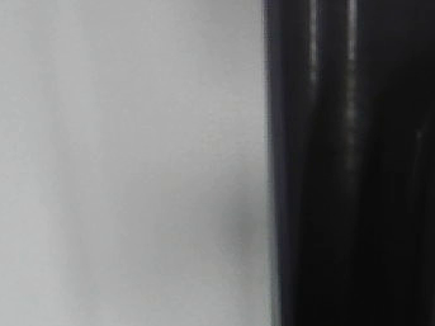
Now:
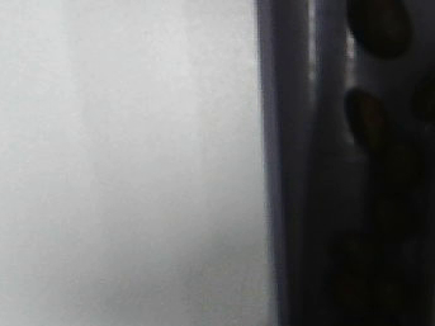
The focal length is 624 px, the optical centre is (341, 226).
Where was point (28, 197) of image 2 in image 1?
[145, 184]
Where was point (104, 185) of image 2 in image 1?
[193, 176]
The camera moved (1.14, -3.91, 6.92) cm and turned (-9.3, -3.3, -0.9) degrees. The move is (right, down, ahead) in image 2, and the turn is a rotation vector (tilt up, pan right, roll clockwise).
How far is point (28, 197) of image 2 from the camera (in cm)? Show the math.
Match in image 1: (145, 184)
Lens distortion: small
Without the rotation = (145, 184) rotated by (9.3, 3.3, 0.9) degrees = (181, 79)
Disparity in x = 181 - 28 = 153 px
Pixels from centre = 181 - 341 = -160 px
Depth = (focal length × move right - pixels from centre × move ahead) / disparity = (624 × 1.14 - (-160) × 6.92) / 153 = (711.36 - (-1107.2)) / 153 = 1818.56 / 153 = 11.9 cm
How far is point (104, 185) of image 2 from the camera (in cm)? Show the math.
Match in image 1: (193, 176)
Lens distortion: small
Without the rotation = (193, 176) rotated by (9.3, 3.3, 0.9) degrees = (229, 71)
Disparity in x = 229 - 104 = 125 px
Pixels from centre = 229 - 341 = -112 px
Depth = (focal length × move right - pixels from centre × move ahead) / disparity = (624 × 1.14 - (-112) × 6.92) / 125 = (711.36 - (-775.04)) / 125 = 1486.4 / 125 = 11.9 cm
